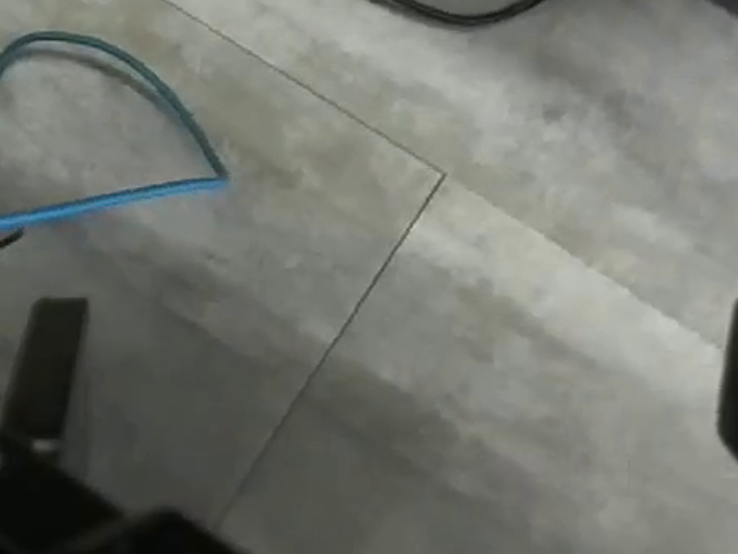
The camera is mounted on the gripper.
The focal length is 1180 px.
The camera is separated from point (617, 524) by 121.9 cm.
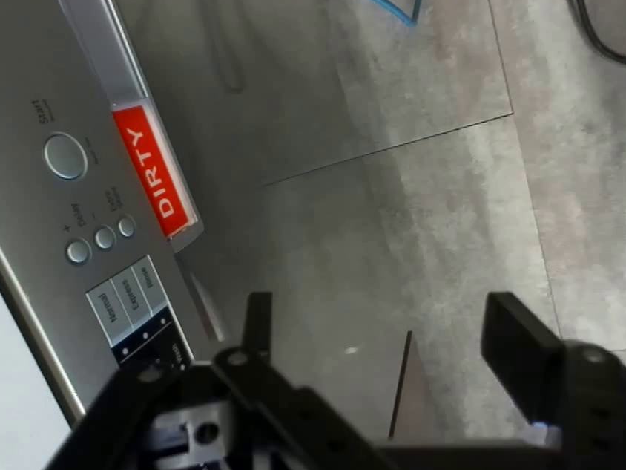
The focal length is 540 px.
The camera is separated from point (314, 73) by 93.6 cm.
